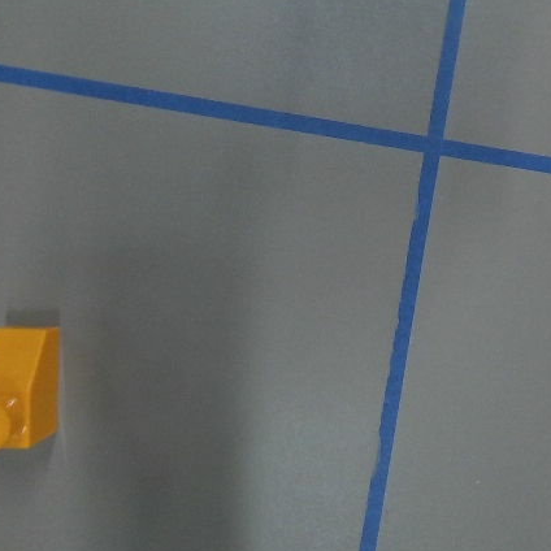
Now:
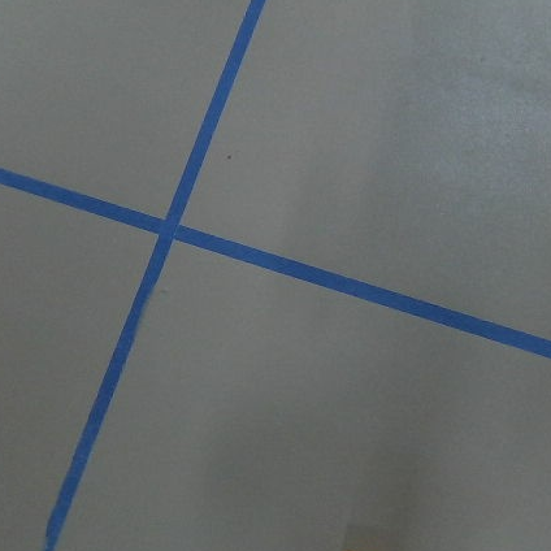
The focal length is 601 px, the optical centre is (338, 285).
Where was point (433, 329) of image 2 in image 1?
[66, 100]
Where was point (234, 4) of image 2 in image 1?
out of view
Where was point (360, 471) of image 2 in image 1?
[15, 250]
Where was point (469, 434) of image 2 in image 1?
[116, 197]
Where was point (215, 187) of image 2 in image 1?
out of view
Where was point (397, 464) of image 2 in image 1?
[50, 238]
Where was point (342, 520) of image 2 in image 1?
[5, 299]
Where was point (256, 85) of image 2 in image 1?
out of view
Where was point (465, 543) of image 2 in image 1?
[126, 298]
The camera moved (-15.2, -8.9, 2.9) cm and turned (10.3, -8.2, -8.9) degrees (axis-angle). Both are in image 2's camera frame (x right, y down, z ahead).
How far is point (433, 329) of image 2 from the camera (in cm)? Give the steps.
Same point in image 1: (66, 100)
Lens distortion: small
With the camera's turn undone = (66, 100) rotated by (-10.3, 8.2, 8.9) degrees = (193, 189)
Shift in x = 193 - 433 = -240 px
Pixels from centre = 193 - 338 = -145 px
Depth = (focal length × move right - pixels from centre × move ahead) / shift = (601 × (-15.2) - (-145) × 2.9) / (-240) = (-9135.2 - (-420.5)) / (-240) = -8714.7 / (-240) = 36.3 cm
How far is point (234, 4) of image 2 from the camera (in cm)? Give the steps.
Same point in image 1: out of view, so can't triangulate
Depth by eye ≈ 41.2 cm
